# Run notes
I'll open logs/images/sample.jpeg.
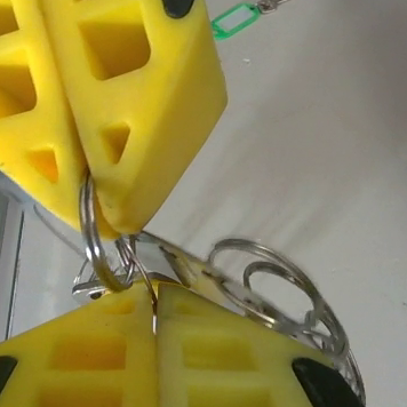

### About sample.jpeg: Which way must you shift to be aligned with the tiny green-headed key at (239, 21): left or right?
For the tiny green-headed key at (239, 21), it's right.

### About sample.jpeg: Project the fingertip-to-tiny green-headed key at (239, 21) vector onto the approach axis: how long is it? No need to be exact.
Roughly 310 mm.

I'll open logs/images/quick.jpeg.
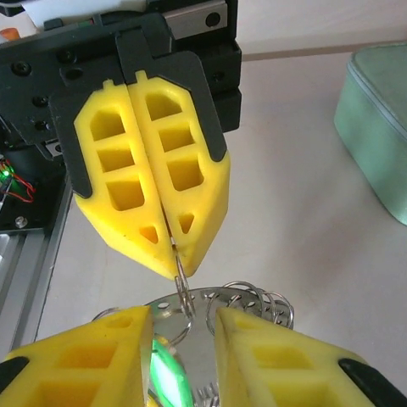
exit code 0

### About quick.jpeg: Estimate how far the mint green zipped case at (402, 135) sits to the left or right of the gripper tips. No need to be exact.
It's 206 mm to the right.

